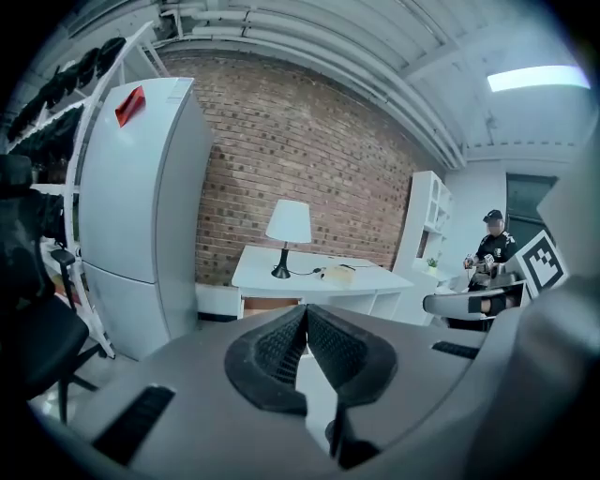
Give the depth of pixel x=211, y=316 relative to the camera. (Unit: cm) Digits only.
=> 107.4
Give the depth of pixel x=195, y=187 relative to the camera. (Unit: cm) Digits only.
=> 75.7
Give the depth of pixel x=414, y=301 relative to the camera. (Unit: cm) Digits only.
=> 129.0
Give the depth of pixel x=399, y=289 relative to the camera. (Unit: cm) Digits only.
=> 89.2
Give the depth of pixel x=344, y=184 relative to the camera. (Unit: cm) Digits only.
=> 127.0
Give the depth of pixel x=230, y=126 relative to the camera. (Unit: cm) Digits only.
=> 86.4
